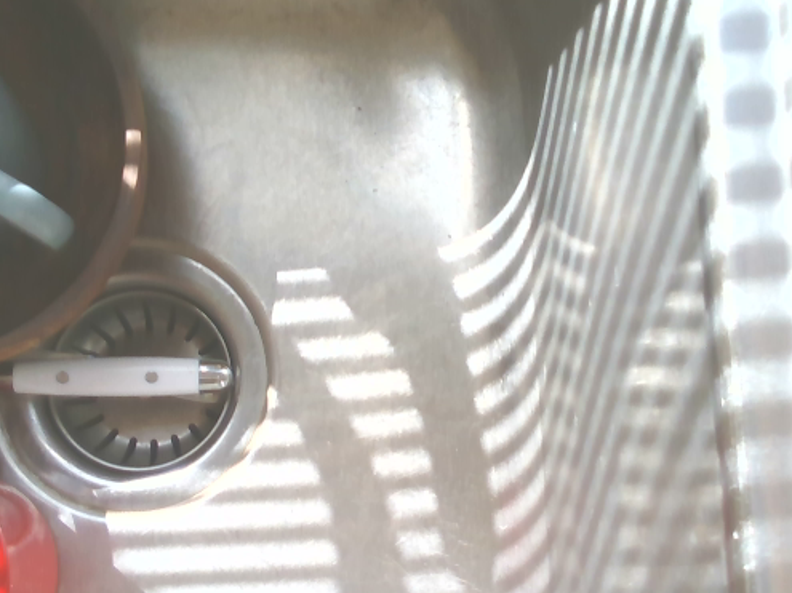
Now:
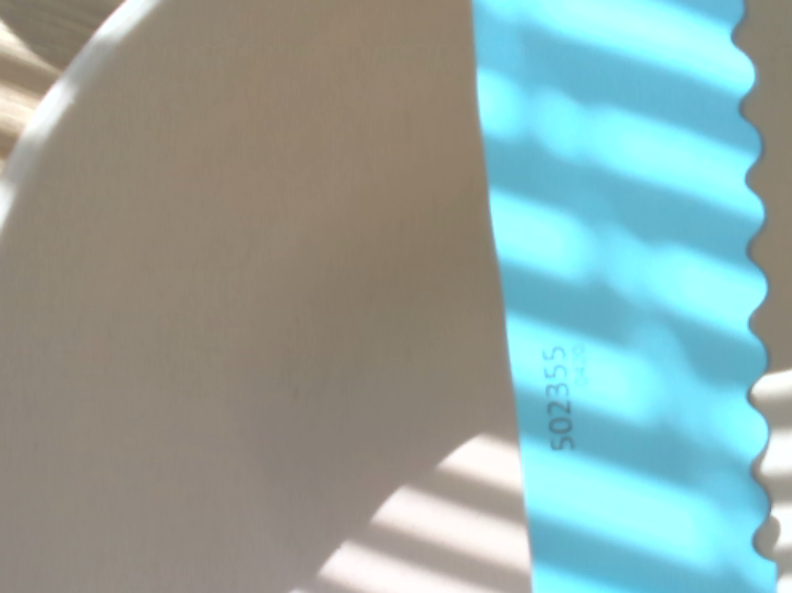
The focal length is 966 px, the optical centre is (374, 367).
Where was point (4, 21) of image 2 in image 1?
out of view
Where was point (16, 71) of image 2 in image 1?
out of view
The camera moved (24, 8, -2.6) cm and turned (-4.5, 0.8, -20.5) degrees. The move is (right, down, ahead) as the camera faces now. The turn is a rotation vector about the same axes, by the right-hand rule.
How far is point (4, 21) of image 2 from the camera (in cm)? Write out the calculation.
Same point in image 1: out of view, so can't triangulate
Estimated depth ~ 26.1 cm
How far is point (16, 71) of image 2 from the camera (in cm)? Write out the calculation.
Same point in image 1: out of view, so can't triangulate
Estimated depth ~ 26.1 cm
